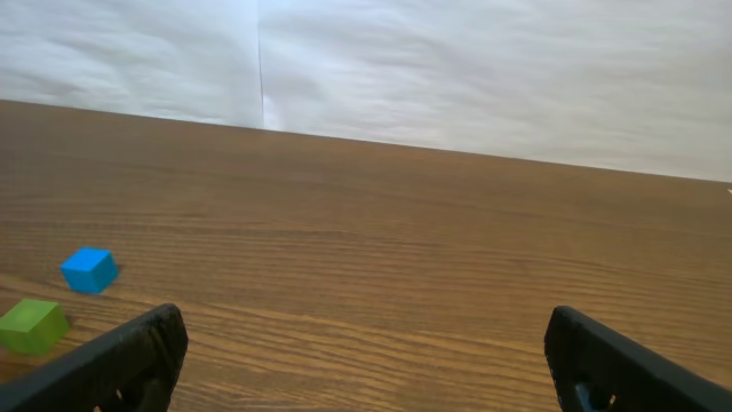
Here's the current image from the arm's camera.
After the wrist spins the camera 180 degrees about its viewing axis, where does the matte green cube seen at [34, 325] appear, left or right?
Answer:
Right
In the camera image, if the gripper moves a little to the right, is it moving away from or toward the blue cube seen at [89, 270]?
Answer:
Away from
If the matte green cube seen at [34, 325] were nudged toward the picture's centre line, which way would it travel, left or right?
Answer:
Right
